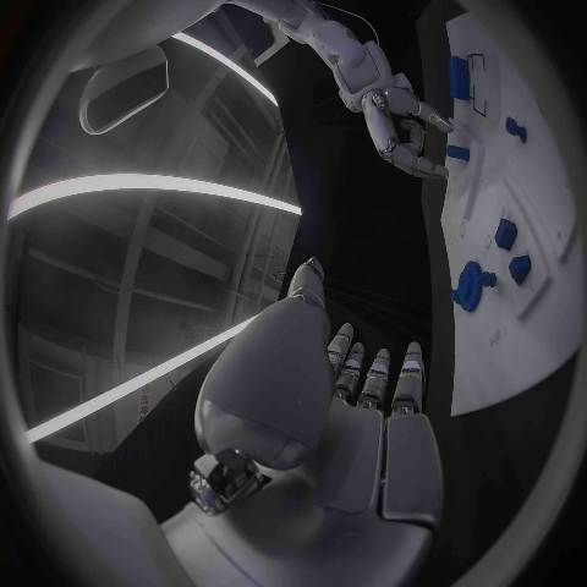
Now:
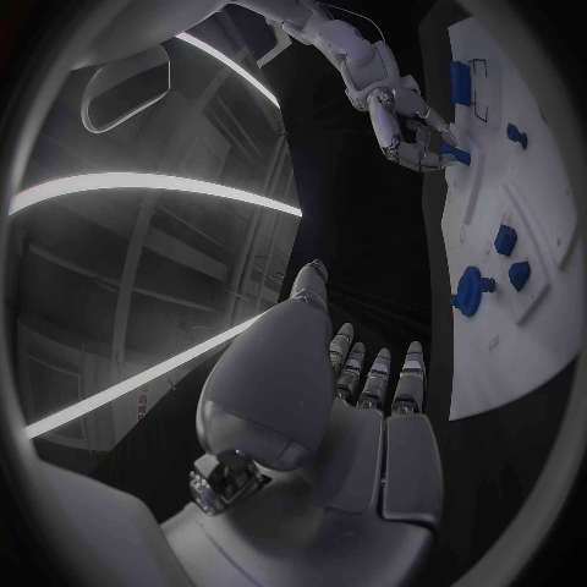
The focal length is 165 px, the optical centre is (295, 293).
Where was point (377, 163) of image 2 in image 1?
[376, 160]
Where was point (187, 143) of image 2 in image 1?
[186, 143]
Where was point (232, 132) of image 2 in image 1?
[231, 131]
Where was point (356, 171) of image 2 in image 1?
[355, 169]
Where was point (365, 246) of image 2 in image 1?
[364, 243]
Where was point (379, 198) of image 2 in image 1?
[379, 195]
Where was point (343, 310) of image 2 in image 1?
[344, 307]
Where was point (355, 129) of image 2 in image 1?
[354, 126]
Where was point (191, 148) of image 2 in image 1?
[190, 148]
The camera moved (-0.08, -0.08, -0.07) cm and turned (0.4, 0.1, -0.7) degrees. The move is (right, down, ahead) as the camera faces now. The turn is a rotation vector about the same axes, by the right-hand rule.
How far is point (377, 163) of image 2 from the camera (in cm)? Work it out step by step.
Match in image 1: (376, 160)
Lens distortion: too large to triangulate
Estimated depth ≈ 101.0 cm
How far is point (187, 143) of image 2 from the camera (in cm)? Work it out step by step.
Match in image 1: (186, 143)
Lens distortion: too large to triangulate
Estimated depth ≈ 156.3 cm
